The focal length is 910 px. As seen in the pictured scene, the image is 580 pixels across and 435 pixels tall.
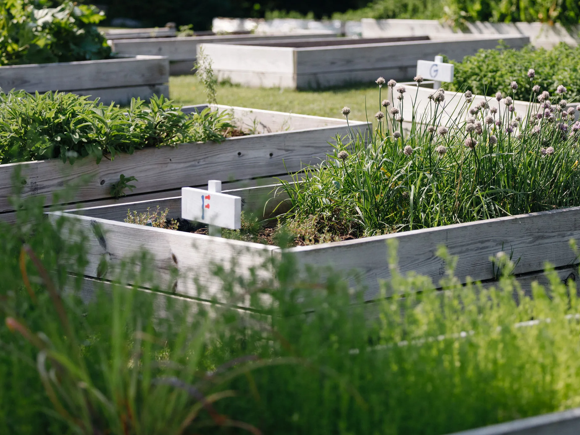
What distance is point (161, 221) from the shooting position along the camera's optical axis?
15.3 ft

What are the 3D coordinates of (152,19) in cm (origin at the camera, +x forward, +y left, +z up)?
(2643, 393, 571)

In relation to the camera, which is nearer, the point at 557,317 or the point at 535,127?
the point at 557,317

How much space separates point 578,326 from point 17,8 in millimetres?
6657

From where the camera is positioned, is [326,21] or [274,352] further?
[326,21]

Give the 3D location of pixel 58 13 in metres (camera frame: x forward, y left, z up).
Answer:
(8.46, 2.11, 1.87)

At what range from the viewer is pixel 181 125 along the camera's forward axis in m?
5.56

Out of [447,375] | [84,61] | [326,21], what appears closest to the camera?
[447,375]

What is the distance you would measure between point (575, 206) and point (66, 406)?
279cm

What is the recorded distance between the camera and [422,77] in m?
4.64

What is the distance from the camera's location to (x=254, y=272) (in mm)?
2622

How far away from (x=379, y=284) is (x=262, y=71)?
23.5 feet

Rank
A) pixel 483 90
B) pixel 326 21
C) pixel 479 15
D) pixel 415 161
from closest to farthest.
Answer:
pixel 415 161 → pixel 483 90 → pixel 479 15 → pixel 326 21

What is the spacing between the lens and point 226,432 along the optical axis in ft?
7.91

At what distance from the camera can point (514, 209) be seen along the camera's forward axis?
4.29 metres

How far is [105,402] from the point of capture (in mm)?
2156

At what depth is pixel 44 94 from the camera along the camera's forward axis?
5762 millimetres

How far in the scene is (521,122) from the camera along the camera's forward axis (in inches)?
177

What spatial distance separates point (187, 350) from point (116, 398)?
693 mm

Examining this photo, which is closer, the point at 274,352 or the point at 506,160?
the point at 274,352

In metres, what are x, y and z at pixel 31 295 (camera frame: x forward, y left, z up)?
(2.66, 0.74, -0.22)

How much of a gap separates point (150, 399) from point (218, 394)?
161mm

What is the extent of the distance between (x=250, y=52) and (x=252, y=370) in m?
8.37
